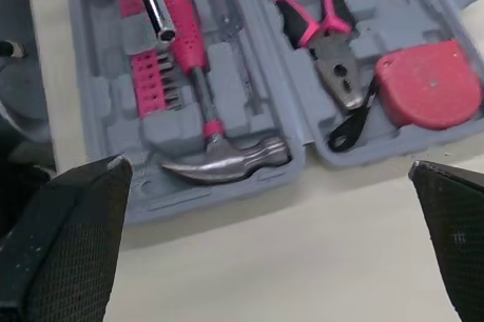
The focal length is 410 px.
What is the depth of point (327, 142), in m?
0.245
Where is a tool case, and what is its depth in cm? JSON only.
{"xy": [405, 4], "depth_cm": 28.3}
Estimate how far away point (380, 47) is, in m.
0.267
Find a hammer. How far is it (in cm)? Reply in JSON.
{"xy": [227, 164], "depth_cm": 23.6}
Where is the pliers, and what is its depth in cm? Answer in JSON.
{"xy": [325, 38], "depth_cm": 26.7}
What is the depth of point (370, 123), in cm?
25.2
